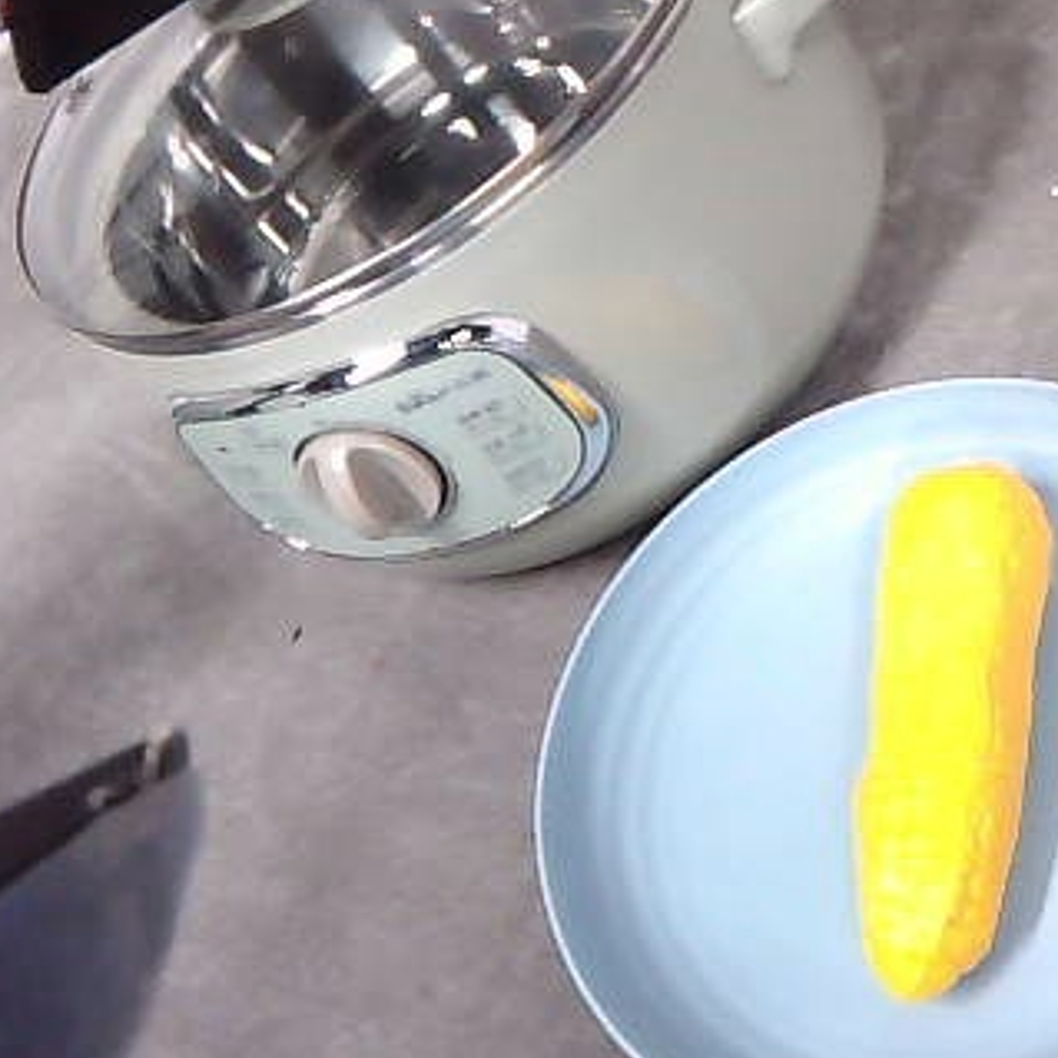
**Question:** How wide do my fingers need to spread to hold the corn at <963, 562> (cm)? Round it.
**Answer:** 4cm

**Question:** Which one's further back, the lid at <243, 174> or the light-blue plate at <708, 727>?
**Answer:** The lid

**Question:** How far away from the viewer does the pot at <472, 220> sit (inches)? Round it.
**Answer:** 14in

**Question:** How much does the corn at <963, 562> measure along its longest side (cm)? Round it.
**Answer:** 13cm

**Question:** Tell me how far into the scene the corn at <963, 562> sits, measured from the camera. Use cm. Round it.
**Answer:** 36cm

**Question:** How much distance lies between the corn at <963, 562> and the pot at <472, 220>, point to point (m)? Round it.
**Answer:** 0.14m

